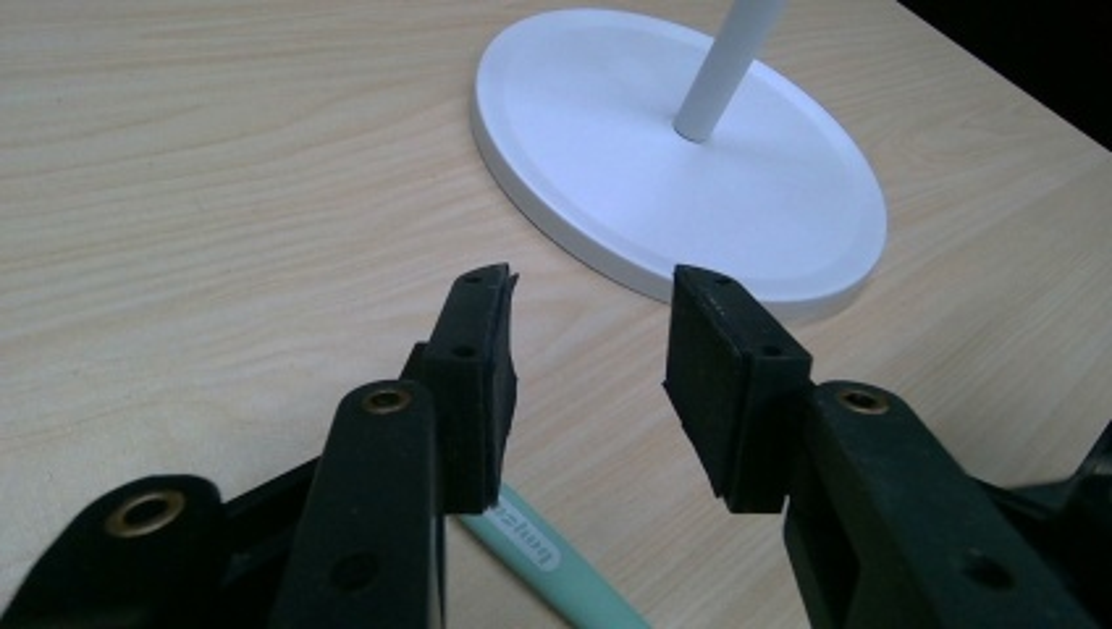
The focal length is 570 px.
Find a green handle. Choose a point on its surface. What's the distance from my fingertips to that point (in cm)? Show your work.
Where the fingertips would meet: at (581, 290), depth ≈ 10.8 cm
Green handle: at (552, 562), depth ≈ 14.5 cm
Forward = object depth − fingertip depth = 14.5 − 10.8 = 3.7 cm
Right of the fingertips ≈ -0.6 cm
Down from the fingertips ≈ 6.8 cm
Total distance = √(forward² + right² + down²) = √(3.7² + (-0.6)² + 6.8²) = 7.8 cm
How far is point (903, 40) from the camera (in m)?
0.469
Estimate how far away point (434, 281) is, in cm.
19.5
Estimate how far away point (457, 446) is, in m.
0.081
